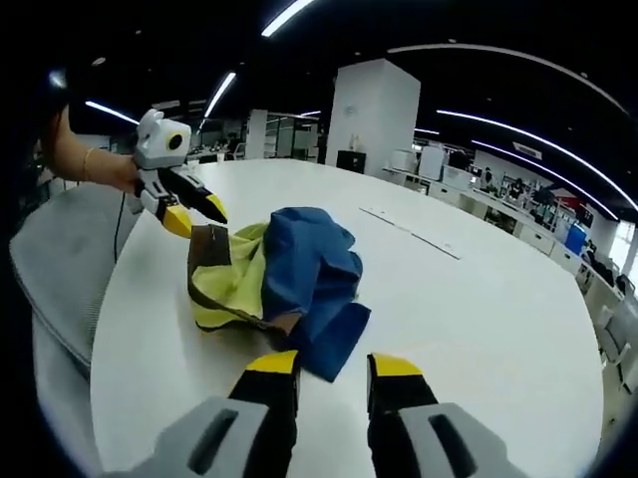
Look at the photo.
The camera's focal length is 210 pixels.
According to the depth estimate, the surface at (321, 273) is 18 cm from the camera.
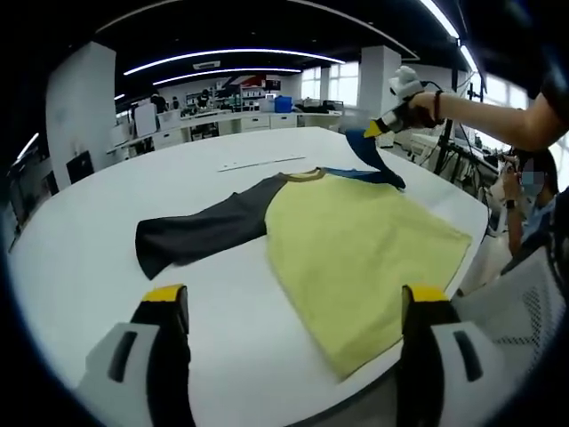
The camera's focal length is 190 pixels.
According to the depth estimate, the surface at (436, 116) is 24 cm from the camera.
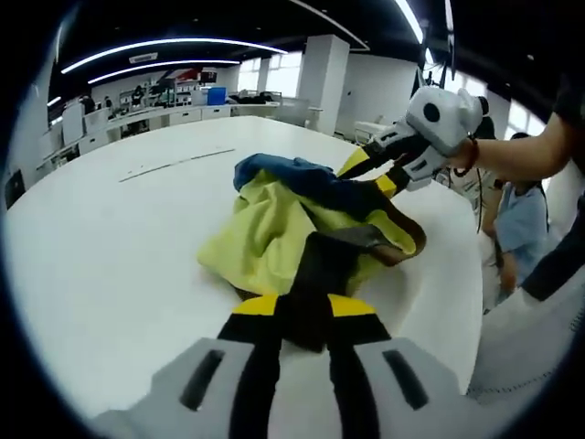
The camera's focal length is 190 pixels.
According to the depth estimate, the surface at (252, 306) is 10 cm from the camera.
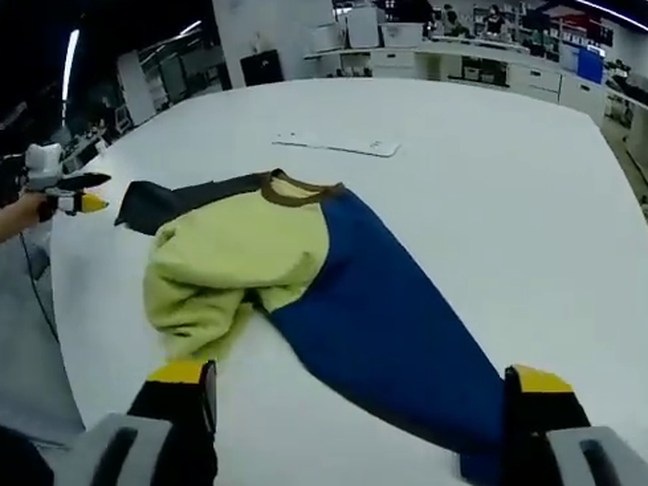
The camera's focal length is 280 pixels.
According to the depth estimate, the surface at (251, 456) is 16 cm from the camera.
